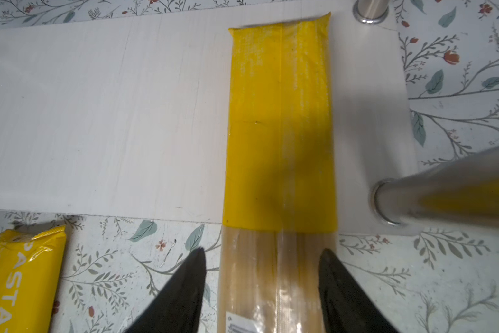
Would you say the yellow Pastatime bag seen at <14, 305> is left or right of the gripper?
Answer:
Left for the yellow Pastatime bag seen at <14, 305>.
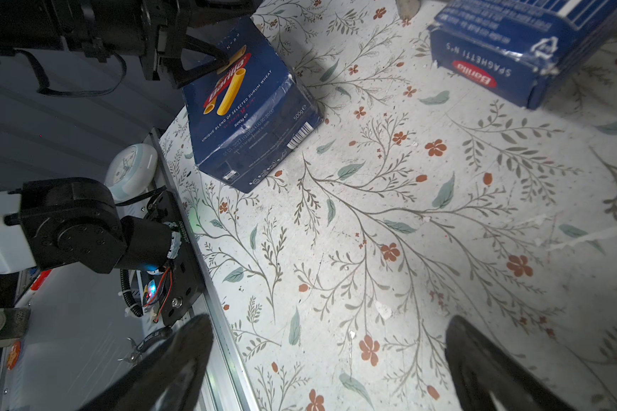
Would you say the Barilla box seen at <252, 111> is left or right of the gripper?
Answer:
Left for the Barilla box seen at <252, 111>.
